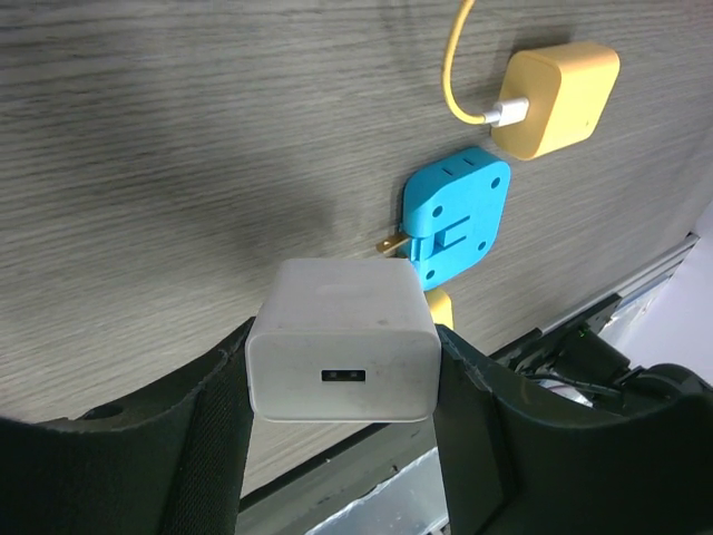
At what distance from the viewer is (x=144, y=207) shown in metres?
0.130

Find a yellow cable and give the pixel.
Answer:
(447, 83)

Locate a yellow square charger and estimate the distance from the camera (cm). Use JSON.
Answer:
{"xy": [557, 98], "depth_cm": 17.3}

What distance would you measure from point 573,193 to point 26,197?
0.989 feet

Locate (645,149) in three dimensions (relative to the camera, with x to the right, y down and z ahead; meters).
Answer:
(0.218, -0.091, 0.327)

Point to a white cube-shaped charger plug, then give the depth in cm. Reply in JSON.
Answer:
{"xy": [342, 354], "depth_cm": 11.0}

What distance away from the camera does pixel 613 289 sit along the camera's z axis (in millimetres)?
517

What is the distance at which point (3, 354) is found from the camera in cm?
13.2

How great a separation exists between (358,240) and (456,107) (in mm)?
70

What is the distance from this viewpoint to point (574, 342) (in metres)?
0.478

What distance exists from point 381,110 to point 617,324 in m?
0.635

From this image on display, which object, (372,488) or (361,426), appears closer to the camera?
(361,426)

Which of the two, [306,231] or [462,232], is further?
[462,232]

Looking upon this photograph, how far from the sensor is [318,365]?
110 millimetres

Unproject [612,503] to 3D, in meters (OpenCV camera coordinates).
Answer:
(0.028, 0.026, 0.048)

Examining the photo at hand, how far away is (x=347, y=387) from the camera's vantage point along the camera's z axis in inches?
4.43

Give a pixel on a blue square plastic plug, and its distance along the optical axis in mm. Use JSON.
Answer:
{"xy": [457, 215], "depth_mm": 202}

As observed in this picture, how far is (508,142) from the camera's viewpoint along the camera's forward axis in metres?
0.198

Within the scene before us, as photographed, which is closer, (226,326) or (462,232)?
(226,326)

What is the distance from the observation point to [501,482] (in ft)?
0.233

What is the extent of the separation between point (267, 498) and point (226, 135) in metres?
0.265
